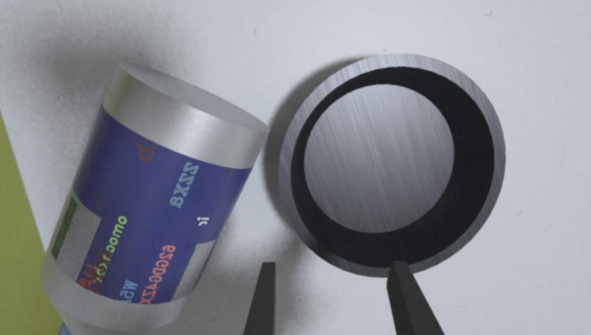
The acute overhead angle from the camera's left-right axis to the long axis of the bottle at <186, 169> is 64°.
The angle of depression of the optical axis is 76°.
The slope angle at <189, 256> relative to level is 45°.
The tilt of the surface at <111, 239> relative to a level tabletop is 7°.
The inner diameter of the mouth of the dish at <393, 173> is 8.8 cm.
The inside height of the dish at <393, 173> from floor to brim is 2.1 cm.
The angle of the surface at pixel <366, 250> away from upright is 21°.
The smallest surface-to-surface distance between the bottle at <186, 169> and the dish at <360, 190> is 0.7 cm.
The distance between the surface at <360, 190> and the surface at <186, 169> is 9.3 cm.
